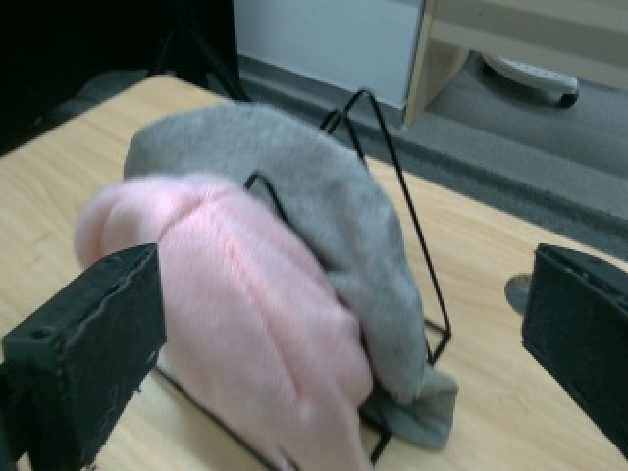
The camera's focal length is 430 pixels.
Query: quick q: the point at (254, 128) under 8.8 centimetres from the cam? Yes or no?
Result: no
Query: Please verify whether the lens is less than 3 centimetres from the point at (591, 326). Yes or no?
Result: no
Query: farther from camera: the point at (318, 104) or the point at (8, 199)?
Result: the point at (318, 104)
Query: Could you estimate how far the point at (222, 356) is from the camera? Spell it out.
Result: fifteen centimetres
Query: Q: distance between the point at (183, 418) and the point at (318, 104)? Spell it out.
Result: one hundred forty-five centimetres
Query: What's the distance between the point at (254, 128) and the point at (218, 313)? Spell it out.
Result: ten centimetres
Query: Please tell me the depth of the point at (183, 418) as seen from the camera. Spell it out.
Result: twenty-nine centimetres
